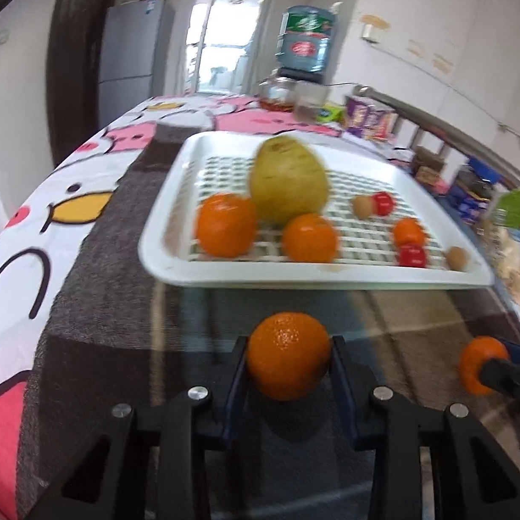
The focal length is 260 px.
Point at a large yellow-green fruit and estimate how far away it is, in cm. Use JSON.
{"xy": [289, 182], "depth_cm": 17.4}
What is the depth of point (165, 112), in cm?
47.7
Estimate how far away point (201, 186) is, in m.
0.240
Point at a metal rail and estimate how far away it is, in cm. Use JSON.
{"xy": [461, 140], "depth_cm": 51.2}
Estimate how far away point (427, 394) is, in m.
0.148
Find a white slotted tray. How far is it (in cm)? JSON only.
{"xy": [211, 163], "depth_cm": 28.1}
